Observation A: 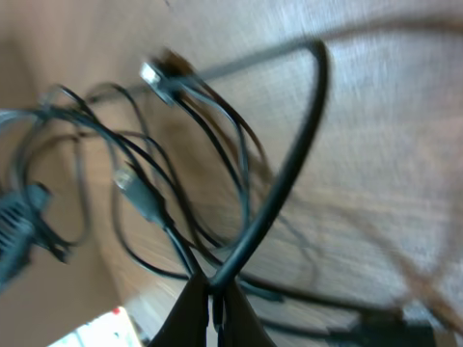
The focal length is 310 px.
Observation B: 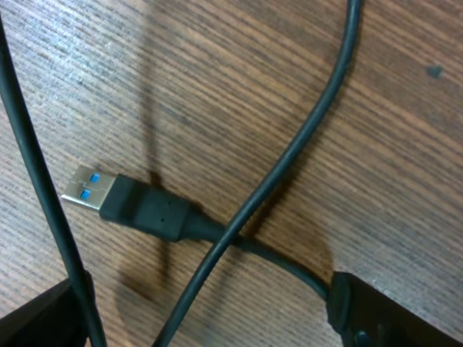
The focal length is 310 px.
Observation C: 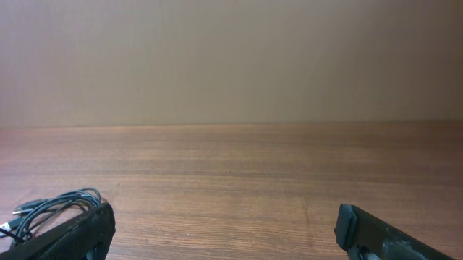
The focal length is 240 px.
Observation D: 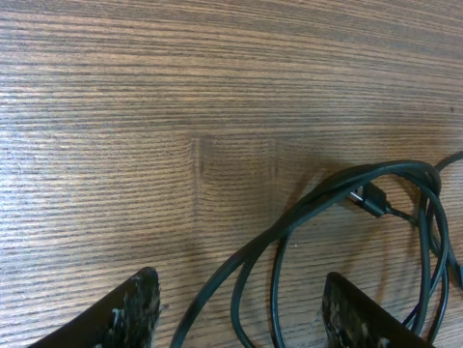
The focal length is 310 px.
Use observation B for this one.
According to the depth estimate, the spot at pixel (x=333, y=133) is ten centimetres from the camera.
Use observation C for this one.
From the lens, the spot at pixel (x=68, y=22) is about fifty-seven centimetres away.
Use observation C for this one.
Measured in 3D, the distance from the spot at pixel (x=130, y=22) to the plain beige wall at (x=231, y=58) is twenty-five centimetres.
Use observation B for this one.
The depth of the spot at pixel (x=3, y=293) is eleven centimetres.
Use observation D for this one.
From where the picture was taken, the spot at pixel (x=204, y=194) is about fourteen centimetres away.
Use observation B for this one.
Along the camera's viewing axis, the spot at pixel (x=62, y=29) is ten centimetres out.
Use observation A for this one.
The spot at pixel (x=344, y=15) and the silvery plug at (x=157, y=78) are thirteen centimetres apart.
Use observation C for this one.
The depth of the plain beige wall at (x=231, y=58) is fifty-seven centimetres.
